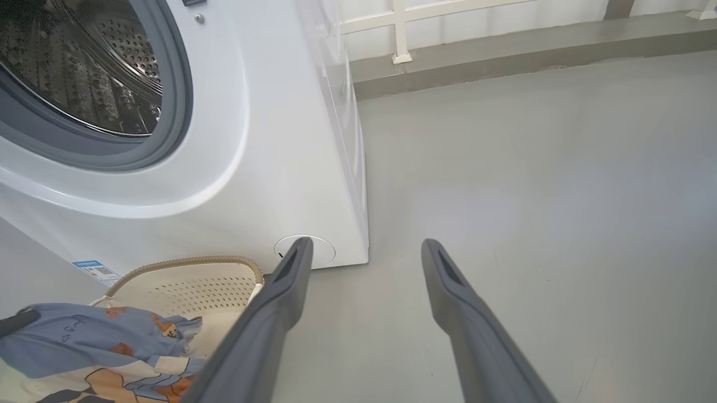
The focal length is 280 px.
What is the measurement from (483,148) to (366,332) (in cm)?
52.8

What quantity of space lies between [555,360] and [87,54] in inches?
32.31

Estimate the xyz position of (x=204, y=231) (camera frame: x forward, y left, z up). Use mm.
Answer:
(427, 235, -49)

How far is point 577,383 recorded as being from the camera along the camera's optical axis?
331mm

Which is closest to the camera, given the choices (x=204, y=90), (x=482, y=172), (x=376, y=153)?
(x=204, y=90)

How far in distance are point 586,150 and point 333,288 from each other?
643 millimetres

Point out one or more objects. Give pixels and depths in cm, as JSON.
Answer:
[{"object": "white railing post", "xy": [399, 31], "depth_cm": 91.4}]

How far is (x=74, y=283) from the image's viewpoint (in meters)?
0.63

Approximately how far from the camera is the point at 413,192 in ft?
2.07

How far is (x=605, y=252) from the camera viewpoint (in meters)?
0.44

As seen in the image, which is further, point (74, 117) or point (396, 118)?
point (396, 118)

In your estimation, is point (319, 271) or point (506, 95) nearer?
point (319, 271)

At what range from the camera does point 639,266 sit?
412 mm

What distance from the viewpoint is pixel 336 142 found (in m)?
0.32

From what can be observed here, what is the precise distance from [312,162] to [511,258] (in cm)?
37.4

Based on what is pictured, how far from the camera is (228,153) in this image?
34.0cm

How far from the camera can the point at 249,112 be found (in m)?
0.29

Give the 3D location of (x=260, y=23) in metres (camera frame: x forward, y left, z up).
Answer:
(0.230, 0.081, 0.148)
